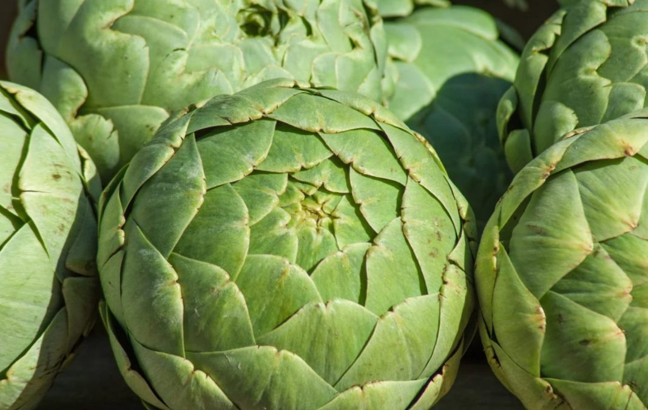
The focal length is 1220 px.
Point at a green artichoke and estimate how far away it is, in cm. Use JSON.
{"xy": [287, 258], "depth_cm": 33.7}
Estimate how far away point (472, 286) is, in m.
0.357
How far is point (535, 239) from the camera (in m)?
0.343
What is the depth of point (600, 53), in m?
0.399
